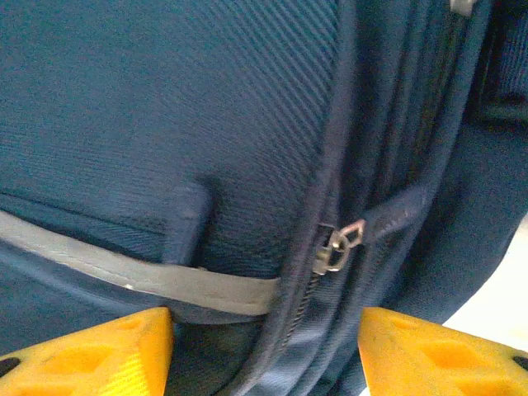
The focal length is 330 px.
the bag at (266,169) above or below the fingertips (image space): above
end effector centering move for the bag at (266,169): right 0.000 m, up 0.043 m
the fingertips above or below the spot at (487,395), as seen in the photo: above
